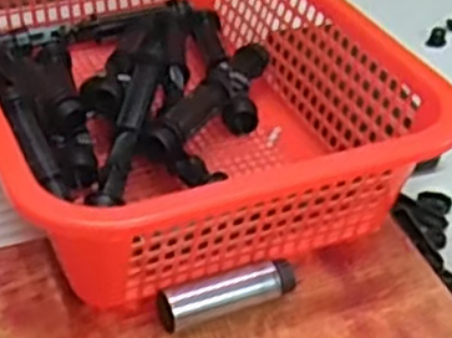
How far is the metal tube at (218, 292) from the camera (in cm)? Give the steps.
Opposite edges: (158, 315), (294, 270)
True size: about 7.7 cm
Size in pixels = sqrt((294 - 158)^2 + (315 - 270)^2) = 143 px
Focal length: about 900 px
Depth = focal length * true size / size in pixels = 900 * 7.7 / 143 = 48.5 cm
